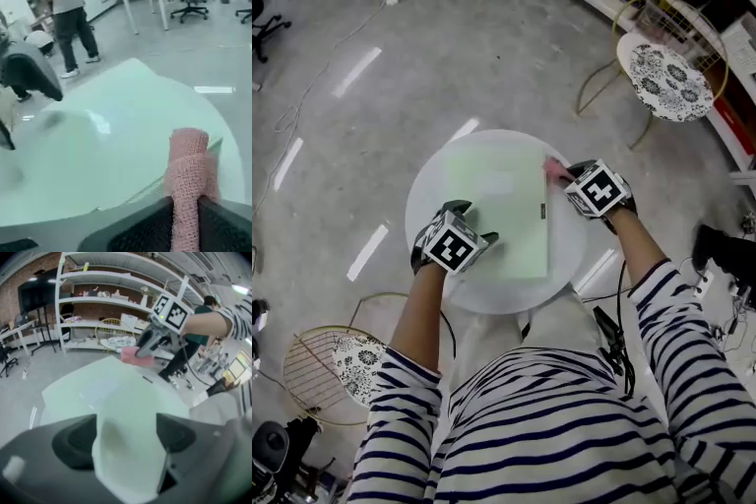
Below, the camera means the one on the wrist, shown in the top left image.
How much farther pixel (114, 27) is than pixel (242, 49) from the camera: 166.0 centimetres.
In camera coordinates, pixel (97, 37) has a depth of 285.8 centimetres.
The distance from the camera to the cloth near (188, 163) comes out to 9.8 centimetres.
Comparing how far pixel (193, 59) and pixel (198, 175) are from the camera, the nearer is pixel (198, 175).
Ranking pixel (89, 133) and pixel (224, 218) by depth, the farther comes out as pixel (89, 133).
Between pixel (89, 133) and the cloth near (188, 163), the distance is 15.2 centimetres.
